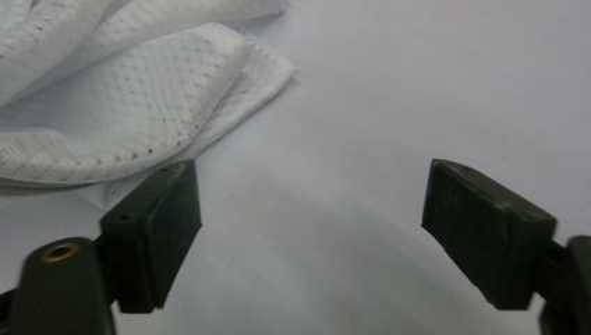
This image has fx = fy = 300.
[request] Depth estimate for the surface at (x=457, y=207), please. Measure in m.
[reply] 0.082 m
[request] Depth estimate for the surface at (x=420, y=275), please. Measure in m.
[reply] 0.118 m
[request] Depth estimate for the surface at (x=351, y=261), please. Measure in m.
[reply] 0.122 m
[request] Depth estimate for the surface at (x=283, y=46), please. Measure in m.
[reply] 0.184 m
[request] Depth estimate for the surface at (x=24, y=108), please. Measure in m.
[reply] 0.159 m
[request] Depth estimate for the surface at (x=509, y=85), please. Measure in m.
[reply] 0.160 m
